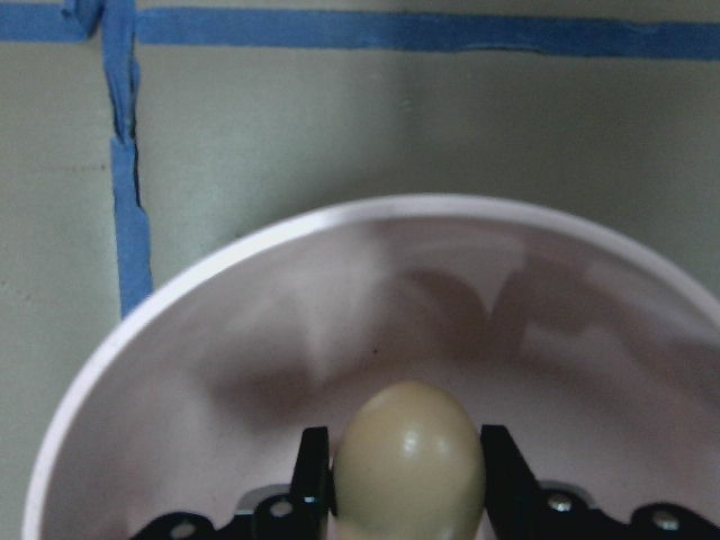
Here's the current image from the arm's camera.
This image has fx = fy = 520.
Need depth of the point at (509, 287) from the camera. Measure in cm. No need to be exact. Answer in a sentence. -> The point at (509, 287) appears at a camera distance of 14 centimetres.
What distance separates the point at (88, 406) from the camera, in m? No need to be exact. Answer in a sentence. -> Seen from the camera, the point at (88, 406) lies at a depth of 0.09 metres.
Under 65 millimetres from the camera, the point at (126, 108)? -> no
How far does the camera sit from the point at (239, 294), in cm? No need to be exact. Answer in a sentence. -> The camera sees the point at (239, 294) at a depth of 12 centimetres.
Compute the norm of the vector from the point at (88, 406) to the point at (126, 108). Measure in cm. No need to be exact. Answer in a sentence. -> Between the point at (88, 406) and the point at (126, 108), the distance is 9 centimetres.
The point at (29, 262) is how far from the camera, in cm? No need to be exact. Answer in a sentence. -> Seen from the camera, the point at (29, 262) lies at a depth of 15 centimetres.
